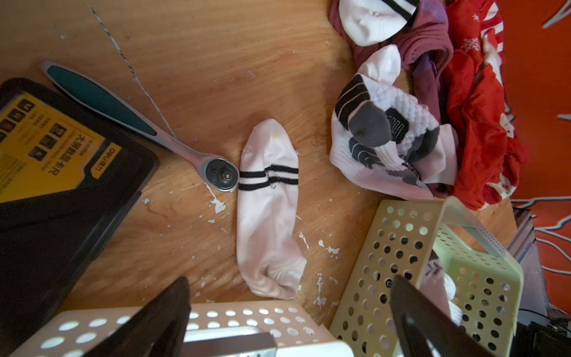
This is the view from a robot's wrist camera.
Q: What's the distance from my viewpoint to the point at [202, 308] (millimetres)? Number only.
A: 166
Q: As seen in the photo, which lies farther from the camera: the point at [224, 111] or the point at [302, 84]?
A: point at [302, 84]
Q: What's the camera depth reading for the wooden table at [216, 77] (millimetres)? Number only.
A: 189
